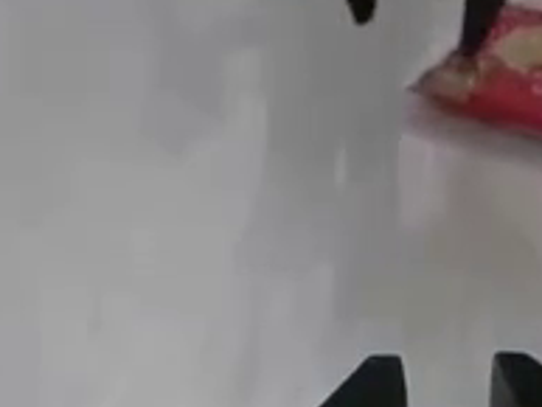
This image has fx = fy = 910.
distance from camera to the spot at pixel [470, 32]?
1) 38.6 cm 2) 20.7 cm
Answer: 1
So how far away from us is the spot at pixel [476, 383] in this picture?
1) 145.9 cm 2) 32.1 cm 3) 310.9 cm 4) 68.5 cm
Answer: 2
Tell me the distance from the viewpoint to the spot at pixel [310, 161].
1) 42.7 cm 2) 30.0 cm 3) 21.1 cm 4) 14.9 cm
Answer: 1
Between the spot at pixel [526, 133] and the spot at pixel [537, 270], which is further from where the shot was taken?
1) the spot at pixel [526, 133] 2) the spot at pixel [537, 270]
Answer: 1
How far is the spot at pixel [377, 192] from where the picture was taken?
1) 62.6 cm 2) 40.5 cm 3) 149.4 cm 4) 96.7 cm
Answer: 2
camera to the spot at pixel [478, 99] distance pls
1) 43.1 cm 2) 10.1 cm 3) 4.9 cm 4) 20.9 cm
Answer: 1
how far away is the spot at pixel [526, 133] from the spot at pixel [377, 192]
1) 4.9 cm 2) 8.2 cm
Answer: 2
